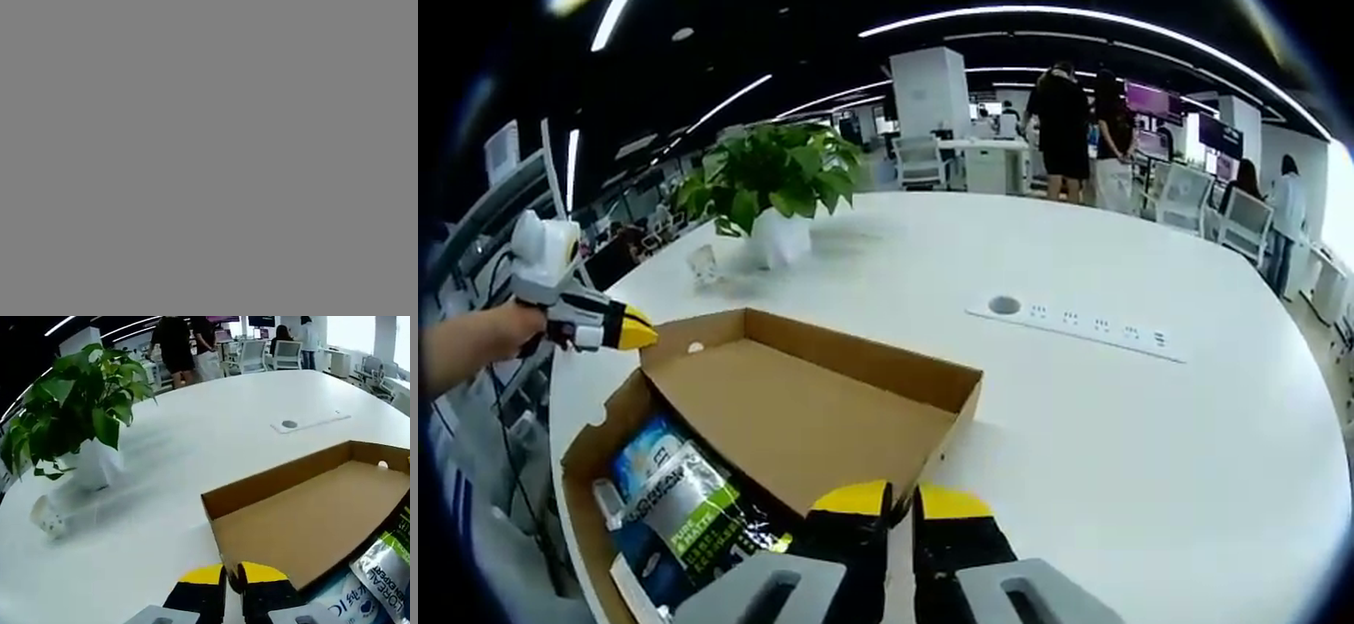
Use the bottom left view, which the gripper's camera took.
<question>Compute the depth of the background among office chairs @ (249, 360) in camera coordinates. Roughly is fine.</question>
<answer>It's roughly 88 in from the lens.</answer>
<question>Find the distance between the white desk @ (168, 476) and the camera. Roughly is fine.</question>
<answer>Estimated at 14 in.</answer>
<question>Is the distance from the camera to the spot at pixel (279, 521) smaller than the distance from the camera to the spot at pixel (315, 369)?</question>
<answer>Yes</answer>
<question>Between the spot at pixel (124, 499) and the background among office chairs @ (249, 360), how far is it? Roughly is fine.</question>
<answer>Roughly 104 in.</answer>
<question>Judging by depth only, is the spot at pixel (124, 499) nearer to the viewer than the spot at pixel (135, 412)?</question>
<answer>Yes</answer>
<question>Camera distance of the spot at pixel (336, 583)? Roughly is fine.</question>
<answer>It's about 5 in away.</answer>
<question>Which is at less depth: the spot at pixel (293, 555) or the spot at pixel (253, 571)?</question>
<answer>The spot at pixel (253, 571) is closer.</answer>
